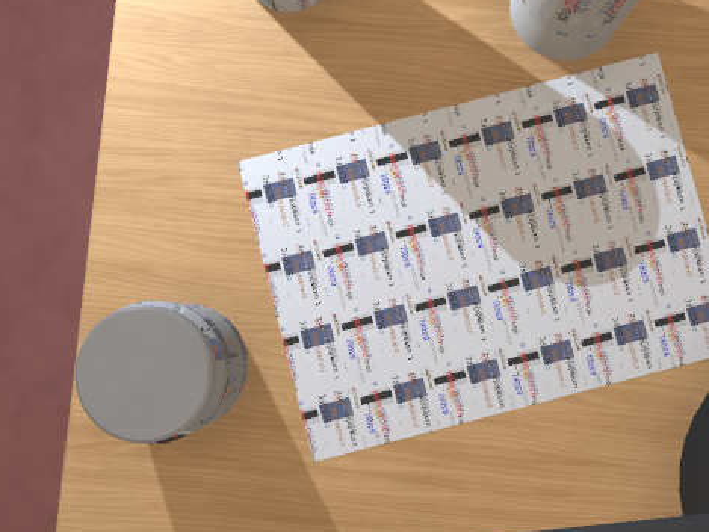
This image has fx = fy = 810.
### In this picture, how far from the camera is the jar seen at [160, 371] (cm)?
44.9

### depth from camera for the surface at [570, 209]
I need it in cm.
54.1

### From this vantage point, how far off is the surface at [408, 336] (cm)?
54.1

